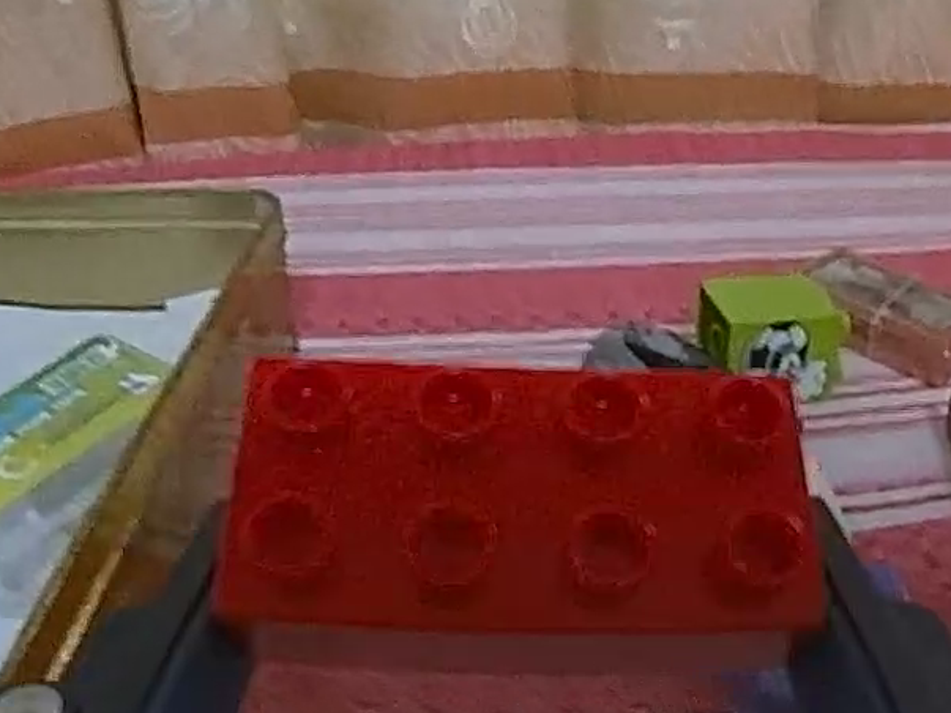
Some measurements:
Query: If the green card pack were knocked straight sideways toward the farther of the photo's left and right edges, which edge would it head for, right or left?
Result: Right
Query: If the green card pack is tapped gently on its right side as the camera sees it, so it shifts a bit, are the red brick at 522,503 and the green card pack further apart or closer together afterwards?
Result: Further apart
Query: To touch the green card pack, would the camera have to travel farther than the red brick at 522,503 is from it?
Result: Yes
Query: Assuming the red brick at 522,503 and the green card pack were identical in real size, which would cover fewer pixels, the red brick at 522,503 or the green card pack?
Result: The green card pack
